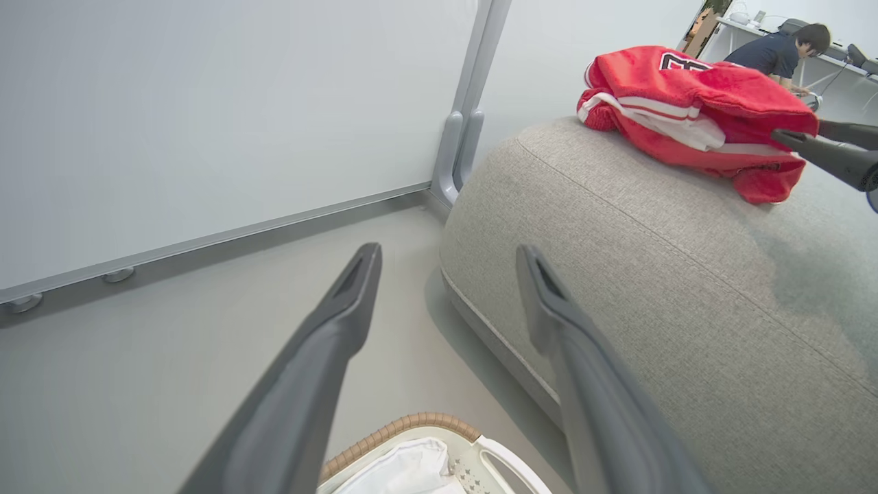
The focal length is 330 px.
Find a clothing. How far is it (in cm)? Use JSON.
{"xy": [693, 109], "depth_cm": 30.3}
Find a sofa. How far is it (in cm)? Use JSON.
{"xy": [652, 289], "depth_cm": 29.6}
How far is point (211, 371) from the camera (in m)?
0.433
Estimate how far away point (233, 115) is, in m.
0.421
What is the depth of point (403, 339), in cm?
54.6
